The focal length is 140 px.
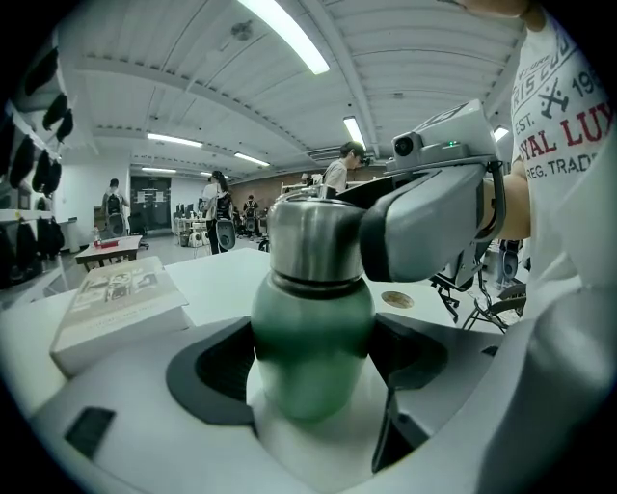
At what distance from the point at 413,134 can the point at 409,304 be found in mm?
247

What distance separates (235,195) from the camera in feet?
15.86

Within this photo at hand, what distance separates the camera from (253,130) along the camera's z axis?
2701 mm

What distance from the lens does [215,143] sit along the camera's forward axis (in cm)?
304.7

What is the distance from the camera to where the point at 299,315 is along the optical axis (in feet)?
0.23

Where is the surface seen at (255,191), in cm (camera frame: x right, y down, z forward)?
(-184.7, -185.2, 466.8)

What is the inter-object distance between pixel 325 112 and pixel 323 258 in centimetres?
322.4

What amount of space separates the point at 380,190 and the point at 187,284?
36.5 cm

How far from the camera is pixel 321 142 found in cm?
332.7

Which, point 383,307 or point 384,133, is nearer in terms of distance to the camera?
point 383,307

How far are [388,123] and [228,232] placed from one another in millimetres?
3607

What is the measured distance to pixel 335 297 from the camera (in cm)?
7.1

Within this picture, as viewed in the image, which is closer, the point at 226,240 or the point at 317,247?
the point at 317,247

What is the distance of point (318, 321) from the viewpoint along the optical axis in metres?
0.07

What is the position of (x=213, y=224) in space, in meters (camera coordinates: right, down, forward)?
(-1.519, -0.333, 2.045)

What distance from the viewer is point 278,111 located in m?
2.11

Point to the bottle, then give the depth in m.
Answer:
[311, 310], 0.069 m
